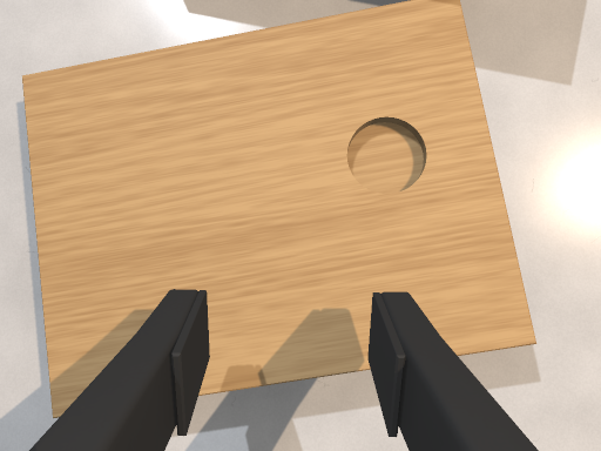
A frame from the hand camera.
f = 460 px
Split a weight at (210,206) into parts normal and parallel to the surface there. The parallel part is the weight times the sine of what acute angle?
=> 0 degrees
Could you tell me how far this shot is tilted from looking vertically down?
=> 8 degrees
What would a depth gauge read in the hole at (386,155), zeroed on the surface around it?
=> 0.005 metres
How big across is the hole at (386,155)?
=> 0.027 metres
